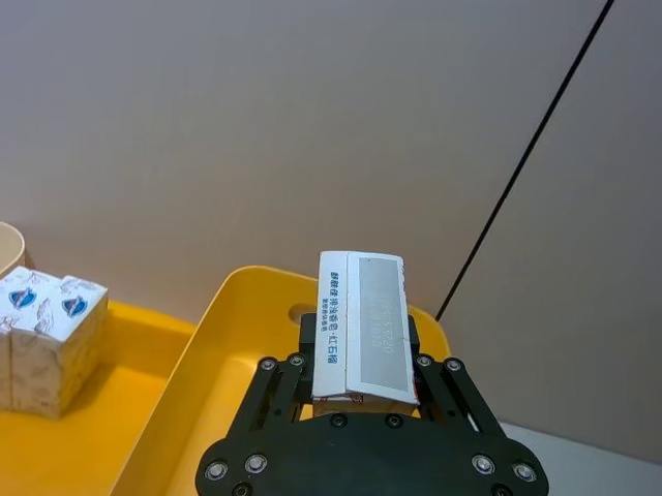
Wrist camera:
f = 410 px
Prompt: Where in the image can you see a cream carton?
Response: 361,321

